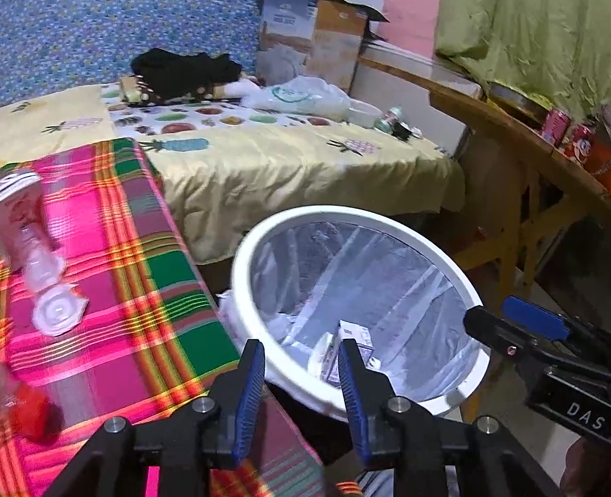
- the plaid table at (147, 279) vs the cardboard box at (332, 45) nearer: the plaid table
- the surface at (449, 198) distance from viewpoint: 98 cm
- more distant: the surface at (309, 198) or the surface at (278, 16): the surface at (278, 16)
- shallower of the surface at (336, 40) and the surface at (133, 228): the surface at (133, 228)
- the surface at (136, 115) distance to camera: 73 cm
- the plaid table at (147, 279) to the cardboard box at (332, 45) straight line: 123 cm
